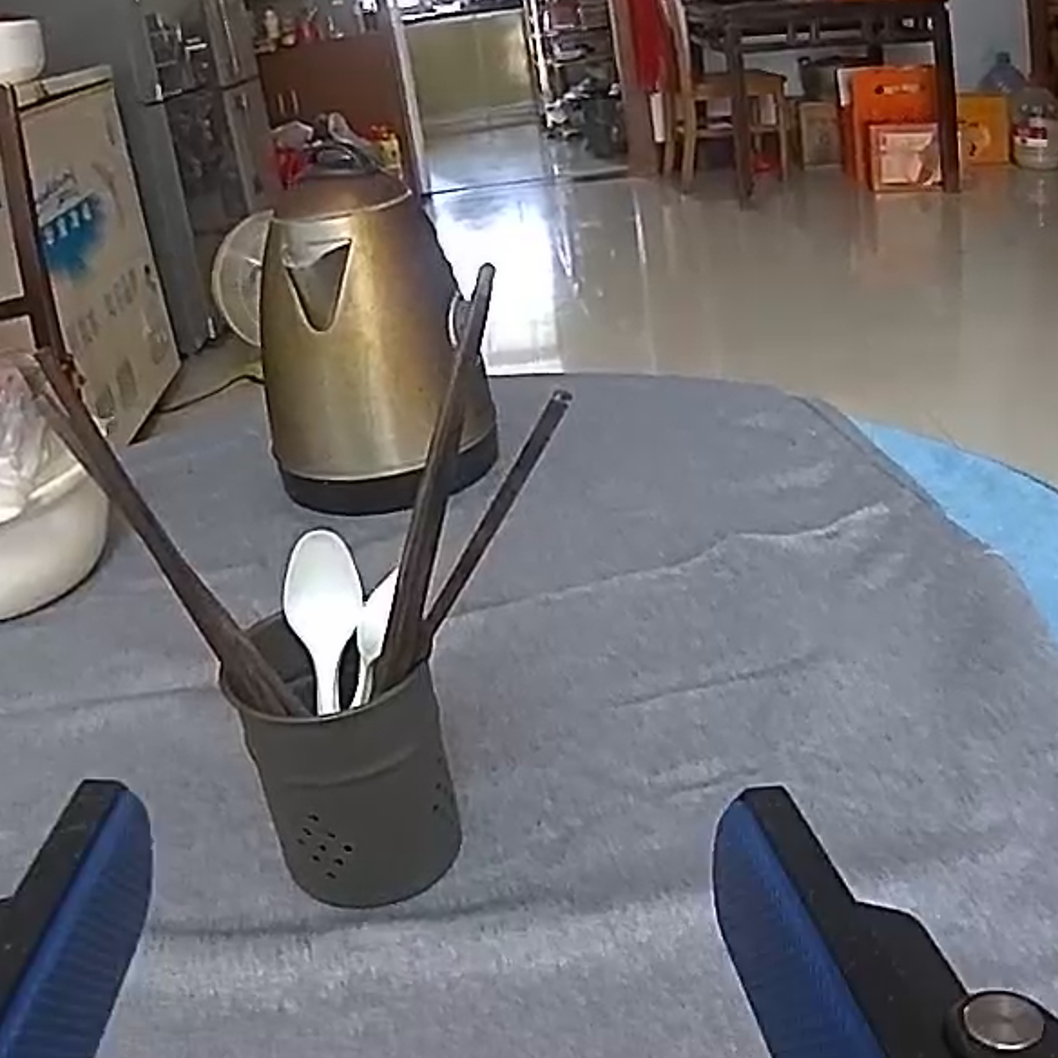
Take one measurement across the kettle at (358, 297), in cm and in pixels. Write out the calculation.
True size: about 23.0 cm
Edge pixels: (351, 516), (363, 157)
Size in the image = sqrt((363 - 351)^2 + (516 - 157)^2) = 359 px
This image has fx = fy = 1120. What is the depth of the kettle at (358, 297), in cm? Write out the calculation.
Depth = focal length * true size / size in the image = 1120 * 23.0 / 359 = 71.8 cm
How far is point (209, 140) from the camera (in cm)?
316.5
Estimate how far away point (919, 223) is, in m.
3.213
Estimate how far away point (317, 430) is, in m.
0.711
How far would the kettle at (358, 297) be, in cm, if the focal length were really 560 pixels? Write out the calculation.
Depth = focal length * true size / size in the image = 560 * 23.0 / 359 = 35.9 cm
